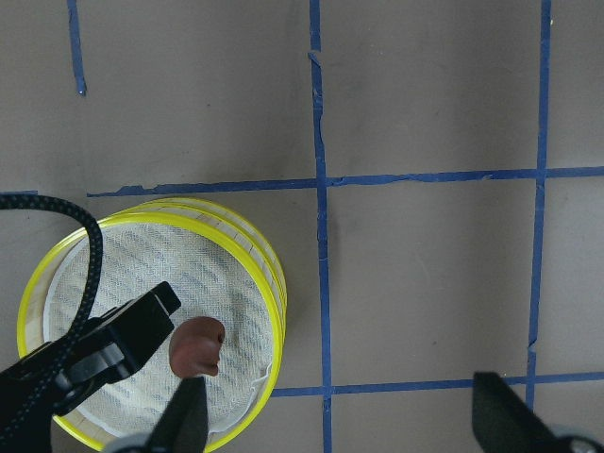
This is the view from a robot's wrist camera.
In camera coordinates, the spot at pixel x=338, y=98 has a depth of 45.2 cm.
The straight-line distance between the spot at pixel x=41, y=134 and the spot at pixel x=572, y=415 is 67.1 cm.
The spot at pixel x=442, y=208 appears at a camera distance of 47.2 cm.
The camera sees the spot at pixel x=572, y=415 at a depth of 51.4 cm.
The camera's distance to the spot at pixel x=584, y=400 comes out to 51.2 cm.
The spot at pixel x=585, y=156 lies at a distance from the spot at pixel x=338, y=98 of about 27.2 cm.
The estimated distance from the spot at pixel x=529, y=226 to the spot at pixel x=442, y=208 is 10.0 cm.
